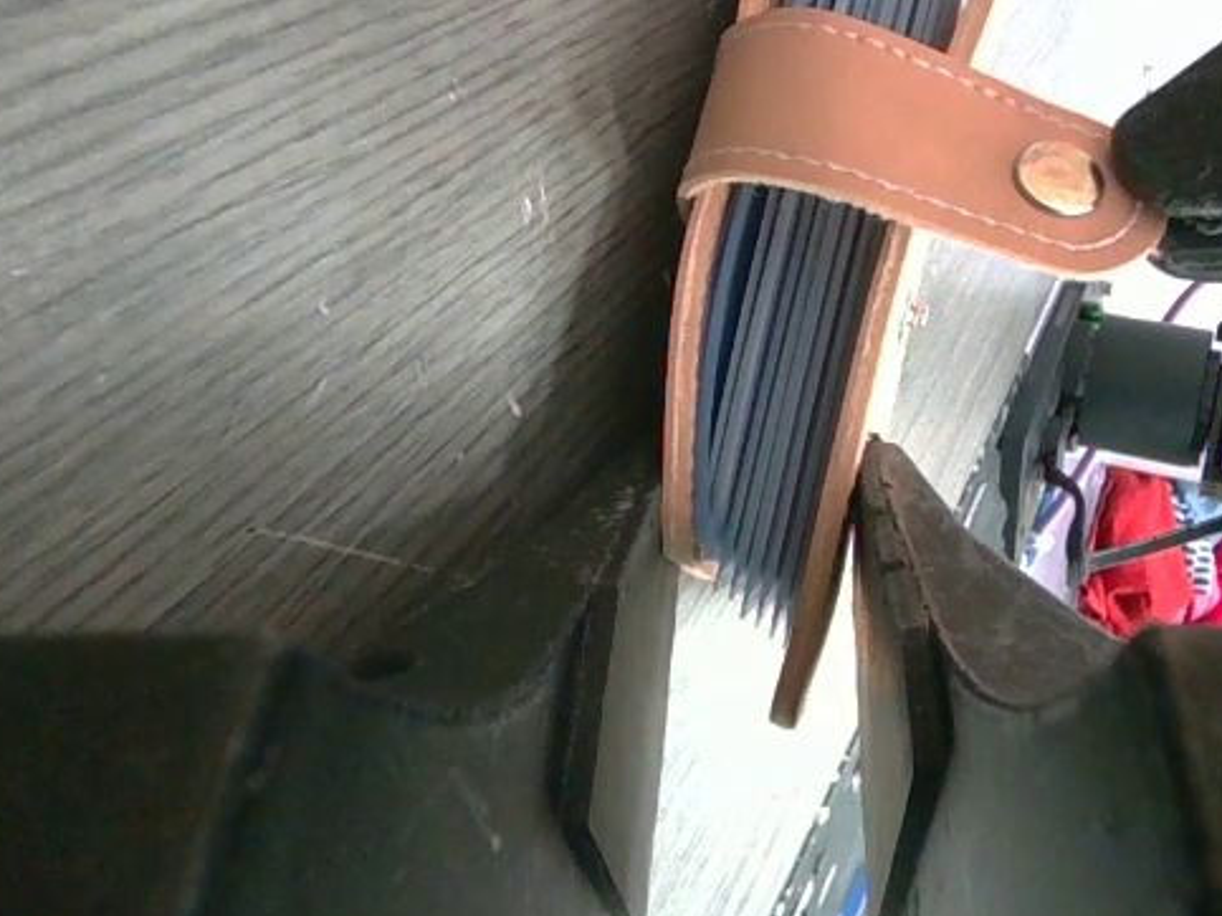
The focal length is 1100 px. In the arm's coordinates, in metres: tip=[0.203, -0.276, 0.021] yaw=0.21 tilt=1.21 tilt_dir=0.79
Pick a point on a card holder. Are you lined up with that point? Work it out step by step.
Card holder: pixel (871, 150)
Going straight down, the gripper lands at: (658, 440)
Error right in the picture ≈ -0.017 m, after correcting for the viewing angle (in raw pixels, the point is right of the landing spot)
Error up in the picture ≈ 0.046 m
Picture right, in the arm's axes = (cos(yaw), sin(yaw)) = (cos(0.21), sin(0.21)) = (0.978, 0.208)
Picture up, in the arm's axes = (-sin(yaw), cos(yaw)) = (-0.208, 0.978)
Move = error right × picture right + error up × picture up = -0.017 × (0.978, 0.208) + 0.046 × (-0.208, 0.978) = (-0.026, 0.041) m
Goal = tip + move = (0.203, -0.276) + (-0.026, 0.041) = (0.177, -0.235) m
Length of the move = √((-0.026)² + 0.041²) = 0.049 m
Lined up (within 0.02 m)? 0.049 ≥ 0.02, so no
